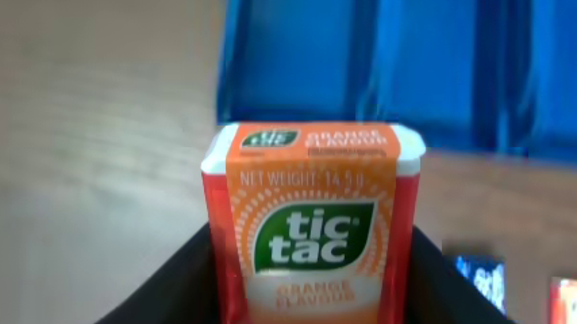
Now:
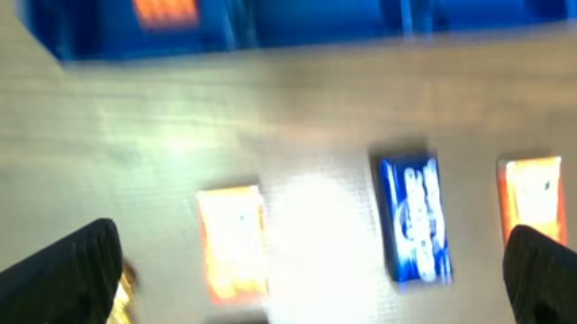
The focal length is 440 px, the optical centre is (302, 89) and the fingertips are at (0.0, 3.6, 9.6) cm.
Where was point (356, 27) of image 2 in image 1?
[450, 133]
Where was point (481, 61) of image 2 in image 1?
[548, 184]
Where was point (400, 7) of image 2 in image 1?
[496, 125]
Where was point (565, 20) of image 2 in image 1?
out of view
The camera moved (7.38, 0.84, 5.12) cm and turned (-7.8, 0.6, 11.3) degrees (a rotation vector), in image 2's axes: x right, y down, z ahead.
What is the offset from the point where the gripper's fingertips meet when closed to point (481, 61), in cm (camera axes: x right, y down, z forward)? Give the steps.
In image 1: (548, 184)
Lens distortion: small
With the camera's turn undone = (548, 184) rotated by (7.8, -0.6, -11.3) degrees = (547, 74)
Parallax in x = 547 − 481 = 66 px
Pixels from centre = 547 − 302 = 245 px
Depth = (focal length × move right − pixels from centre × move ahead) ÷ parallax = (440 × 7.38 − 245 × 5.12) ÷ 66 = (3247.2 − 1254.4) ÷ 66 = 1992.8 ÷ 66 = 30.2 cm
Right of the camera = (x − centre x) × depth ÷ focal length = (481 − 302) × 30.2 ÷ 440 = 12.3 cm
Down from the camera = (y − centre y) × depth ÷ focal length = (61 − 89) × 30.2 ÷ 440 = -1.9 cm
Offset = (right, down, depth) − fingertips = (12.3, -1.9, 30.2) − (0.0, 3.6, 9.6) = (12.3, -5.5, 20.6) cm
Would the fingertips close on that exact spot? no
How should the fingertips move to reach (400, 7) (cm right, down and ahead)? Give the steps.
In image 1: (496, 125)
Lens distortion: small
With the camera's turn undone = (496, 125) rotated by (7.8, -0.6, -11.3) degrees = (489, 27)
Parallax in x = 489 − 400 = 89 px
Pixels from centre = 489 − 302 = 187 px
Depth = (focal length × move right − pixels from centre × move ahead) ÷ parallax = (440 × 7.38 − 187 × 5.12) ÷ 89 = (3247.2 − 957.44) ÷ 89 = 2289.76 ÷ 89 = 25.7 cm
Right of the camera = (x − centre x) × depth ÷ focal length = (400 − 302) × 25.7 ÷ 440 = 5.7 cm
Down from the camera = (y − centre y) × depth ÷ focal length = (7 − 89) × 25.7 ÷ 440 = -4.8 cm
Offset = (right, down, depth) − fingertips = (5.7, -4.8, 25.7) − (0.0, 3.6, 9.6) = (5.7, -8.4, 16.1) cm
Would the fingertips close on that exact spot? no
